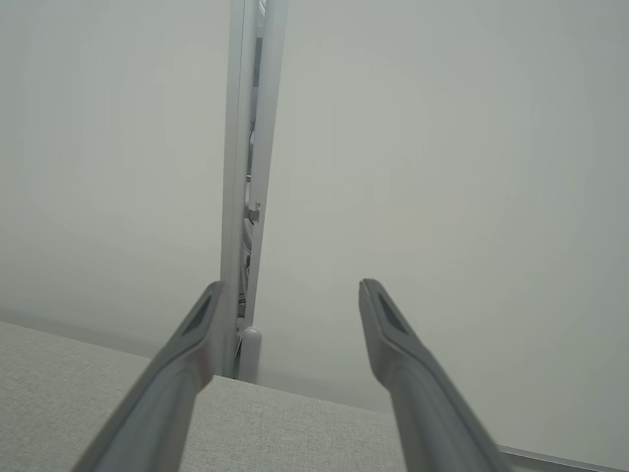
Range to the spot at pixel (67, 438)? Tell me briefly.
Around 26 cm.

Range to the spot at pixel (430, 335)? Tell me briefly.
Around 60 cm.

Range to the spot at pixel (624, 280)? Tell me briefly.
Around 54 cm.

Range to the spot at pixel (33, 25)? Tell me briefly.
Around 44 cm.

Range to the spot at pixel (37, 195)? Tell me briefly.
Around 54 cm.

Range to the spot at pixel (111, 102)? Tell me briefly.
Around 48 cm.

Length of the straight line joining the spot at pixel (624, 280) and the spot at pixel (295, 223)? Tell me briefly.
Somewhere around 53 cm.

